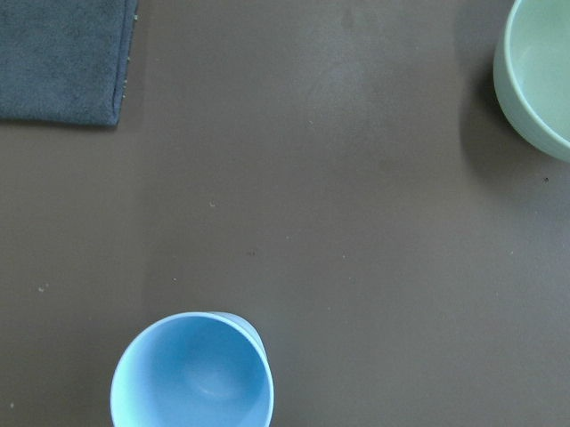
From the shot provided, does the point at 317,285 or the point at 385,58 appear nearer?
the point at 317,285

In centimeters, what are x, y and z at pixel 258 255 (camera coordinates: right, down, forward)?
(-1.9, 3.0, 28.5)

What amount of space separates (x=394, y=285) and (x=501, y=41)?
166mm

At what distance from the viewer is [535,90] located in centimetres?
28.9

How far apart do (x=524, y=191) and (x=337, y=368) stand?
178 mm

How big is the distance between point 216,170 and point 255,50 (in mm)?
95

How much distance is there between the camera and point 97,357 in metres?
0.277

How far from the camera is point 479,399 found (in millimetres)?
269

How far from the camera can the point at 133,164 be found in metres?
0.294

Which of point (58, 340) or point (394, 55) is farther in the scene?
point (394, 55)

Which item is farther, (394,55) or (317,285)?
(394,55)

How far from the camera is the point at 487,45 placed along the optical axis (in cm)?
30.2

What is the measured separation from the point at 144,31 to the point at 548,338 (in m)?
0.358

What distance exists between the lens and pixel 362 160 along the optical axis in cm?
29.2

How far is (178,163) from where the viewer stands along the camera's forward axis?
11.58 inches

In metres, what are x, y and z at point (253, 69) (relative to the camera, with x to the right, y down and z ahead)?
(-0.024, -0.105, 0.303)

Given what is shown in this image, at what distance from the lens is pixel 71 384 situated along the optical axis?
27.5cm

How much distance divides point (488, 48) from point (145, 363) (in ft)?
1.027

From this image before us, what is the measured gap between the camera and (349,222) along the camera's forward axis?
0.940 ft

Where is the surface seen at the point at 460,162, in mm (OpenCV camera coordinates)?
(123, -35, 291)

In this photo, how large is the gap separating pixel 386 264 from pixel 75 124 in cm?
24.4
